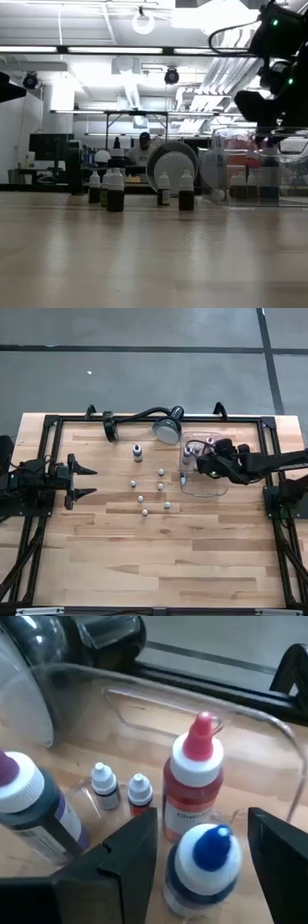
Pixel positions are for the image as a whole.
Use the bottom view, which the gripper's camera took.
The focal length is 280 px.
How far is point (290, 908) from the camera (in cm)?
7.4
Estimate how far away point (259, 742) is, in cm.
28.4
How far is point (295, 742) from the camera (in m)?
0.285
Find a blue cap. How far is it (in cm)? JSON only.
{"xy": [202, 855], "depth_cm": 11.0}
